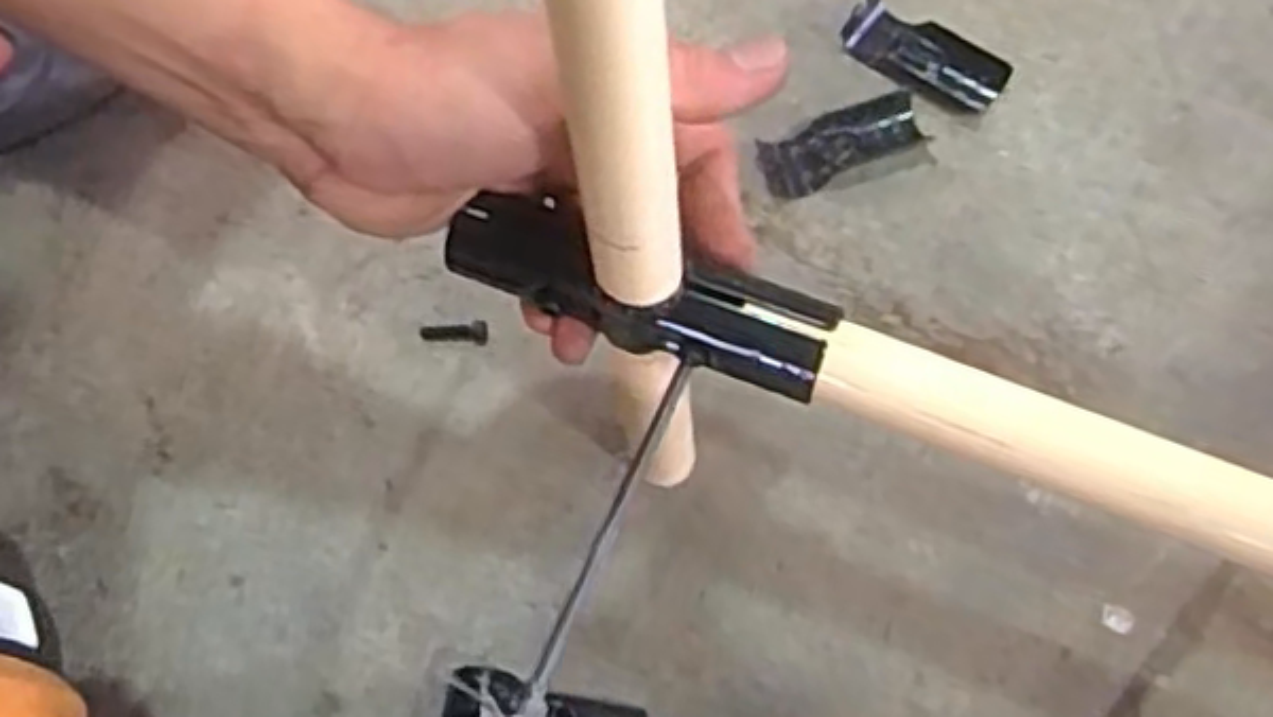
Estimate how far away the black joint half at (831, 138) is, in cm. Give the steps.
Endpoints: (762, 176), (914, 115)
True size: about 7.9 cm
Size in pixels = sqrt((914 - 762)^2 + (176 - 115)^2) = 164 px
Focal length: about 1220 px
Depth = focal length * true size / size in pixels = 1220 * 7.9 / 164 = 58.8 cm
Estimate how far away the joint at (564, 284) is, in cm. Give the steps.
Endpoints: (450, 219), (823, 360)
True size: about 13.2 cm
Size in pixels = sqrt((823 - 450)^2 + (360 - 219)^2) = 399 px
Depth = focal length * true size / size in pixels = 1220 * 13.2 / 399 = 40.4 cm
